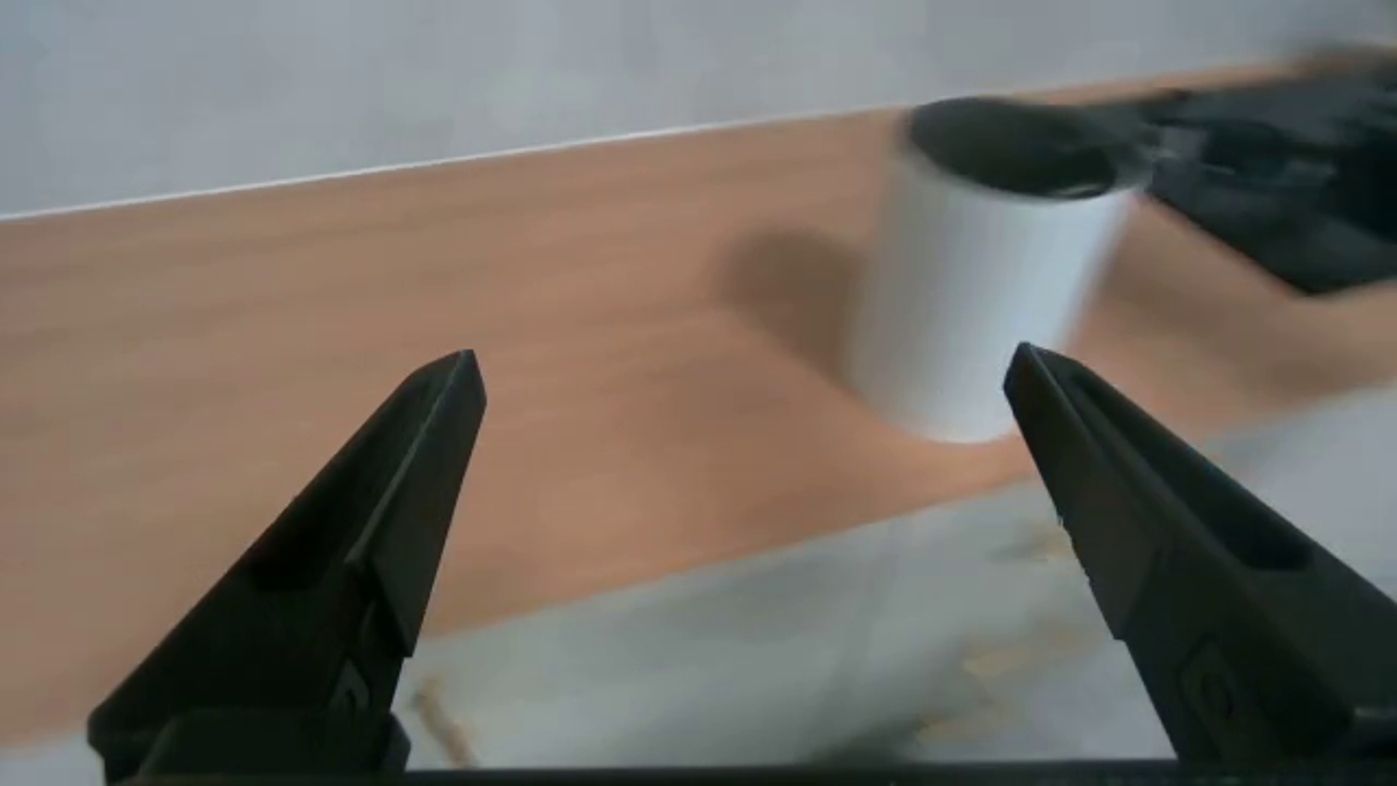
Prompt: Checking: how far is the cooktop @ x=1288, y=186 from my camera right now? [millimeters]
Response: 849 millimeters, roughly.

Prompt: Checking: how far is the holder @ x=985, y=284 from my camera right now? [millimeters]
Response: 427 millimeters, roughly.

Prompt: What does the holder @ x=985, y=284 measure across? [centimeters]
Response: Close to 13.2 centimeters.

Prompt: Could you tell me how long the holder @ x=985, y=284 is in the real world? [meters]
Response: Estimated 0.239 meters.

